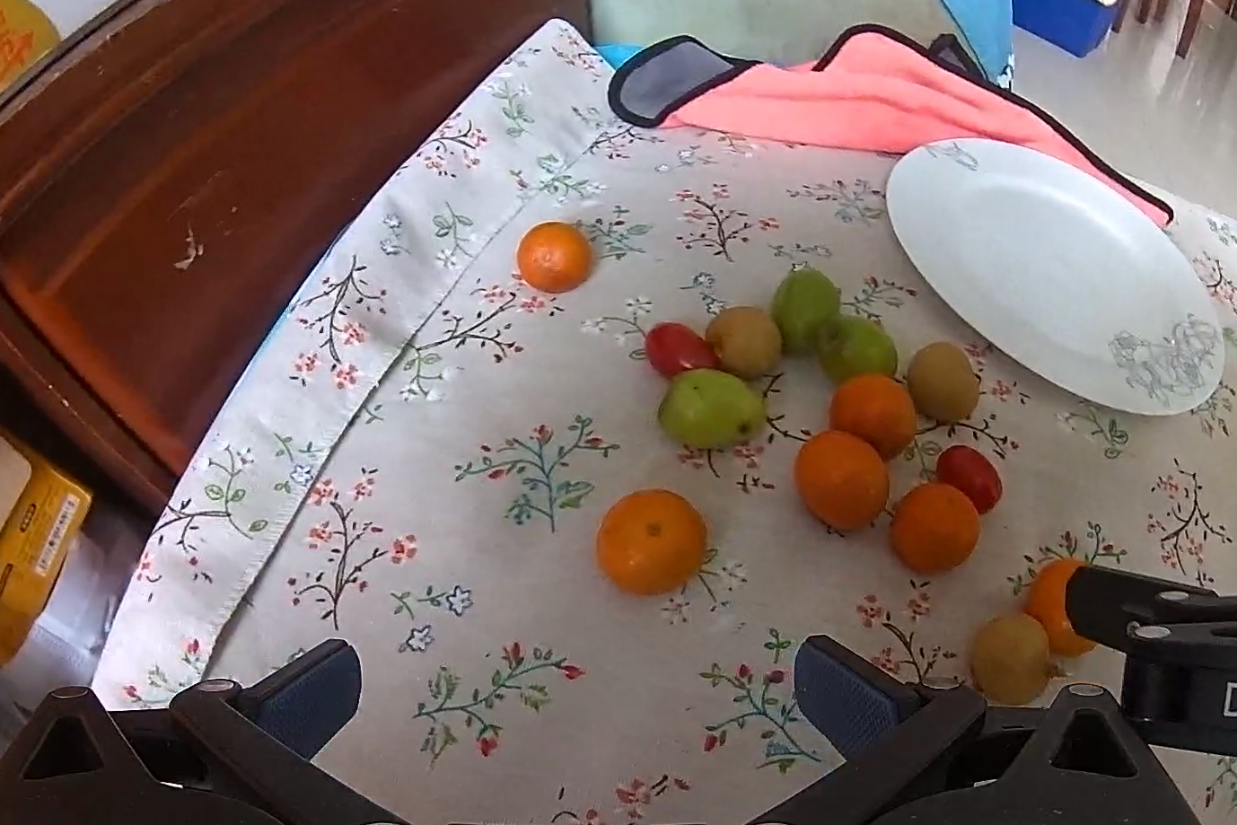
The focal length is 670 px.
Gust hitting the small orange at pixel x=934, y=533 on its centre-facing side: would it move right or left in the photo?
right

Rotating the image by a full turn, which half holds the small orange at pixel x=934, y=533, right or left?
right

